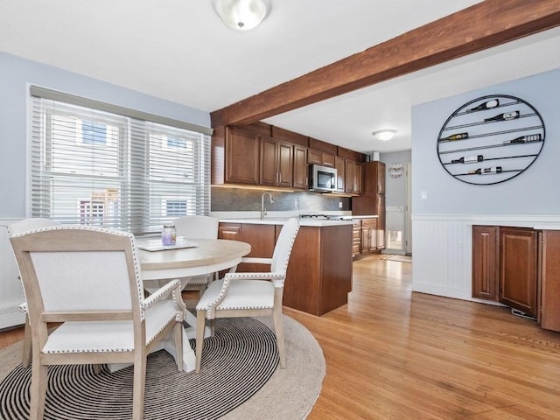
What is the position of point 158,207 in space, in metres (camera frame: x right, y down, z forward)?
(-1.44, -0.03, 3.38)

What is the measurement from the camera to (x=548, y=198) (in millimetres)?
2781

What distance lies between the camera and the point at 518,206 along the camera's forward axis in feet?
9.66

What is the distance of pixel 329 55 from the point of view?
239 cm

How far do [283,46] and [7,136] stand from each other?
2441mm

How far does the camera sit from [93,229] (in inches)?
42.8

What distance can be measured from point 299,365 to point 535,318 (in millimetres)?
2336

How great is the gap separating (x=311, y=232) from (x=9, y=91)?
9.53 ft

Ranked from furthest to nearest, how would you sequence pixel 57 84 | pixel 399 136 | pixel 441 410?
pixel 399 136 > pixel 57 84 > pixel 441 410

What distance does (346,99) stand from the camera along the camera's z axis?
3385 millimetres

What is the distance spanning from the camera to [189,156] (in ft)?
12.1

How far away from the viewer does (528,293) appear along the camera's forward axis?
8.49 feet

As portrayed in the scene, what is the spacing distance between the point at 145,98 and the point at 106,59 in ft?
2.50

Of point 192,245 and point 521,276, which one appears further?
point 521,276

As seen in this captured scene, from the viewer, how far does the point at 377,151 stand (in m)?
6.45

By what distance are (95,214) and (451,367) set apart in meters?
3.30

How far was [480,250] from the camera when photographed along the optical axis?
309cm

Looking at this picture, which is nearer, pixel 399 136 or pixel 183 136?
pixel 183 136

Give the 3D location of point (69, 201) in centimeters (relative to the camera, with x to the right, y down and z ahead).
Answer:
(-202, -8, 272)

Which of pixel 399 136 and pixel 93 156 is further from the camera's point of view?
pixel 399 136

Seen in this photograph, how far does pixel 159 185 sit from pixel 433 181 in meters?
3.33

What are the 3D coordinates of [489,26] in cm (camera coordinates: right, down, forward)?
(130, -113, 176)

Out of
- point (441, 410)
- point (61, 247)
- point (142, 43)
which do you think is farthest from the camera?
point (142, 43)
